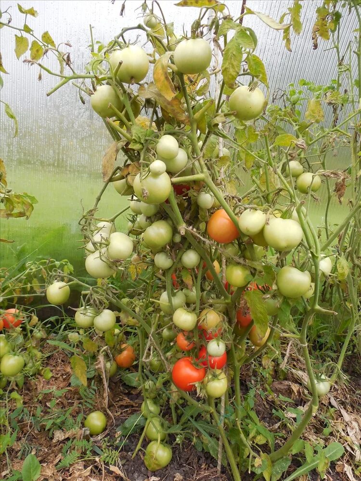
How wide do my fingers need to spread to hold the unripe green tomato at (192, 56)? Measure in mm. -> The unripe green tomato at (192, 56): about 57 millimetres.
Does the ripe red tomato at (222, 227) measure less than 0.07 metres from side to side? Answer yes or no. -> yes
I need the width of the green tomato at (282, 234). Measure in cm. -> The green tomato at (282, 234): about 6.4 centimetres.
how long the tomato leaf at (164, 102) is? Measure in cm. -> 9.4 centimetres end to end.
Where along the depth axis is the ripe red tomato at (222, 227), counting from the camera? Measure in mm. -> 752 millimetres or so.
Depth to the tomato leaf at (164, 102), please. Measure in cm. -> Roughly 67.3 centimetres.
